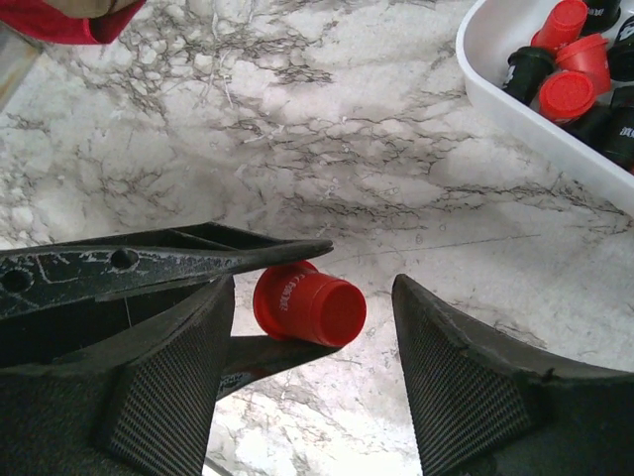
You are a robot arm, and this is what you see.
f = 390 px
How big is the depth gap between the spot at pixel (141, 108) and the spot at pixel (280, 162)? Approximately 76 mm.
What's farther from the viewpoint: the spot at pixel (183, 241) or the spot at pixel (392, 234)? The spot at pixel (392, 234).
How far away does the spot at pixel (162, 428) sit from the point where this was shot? Approximately 81 mm.
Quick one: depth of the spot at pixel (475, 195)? Approximately 331 mm.
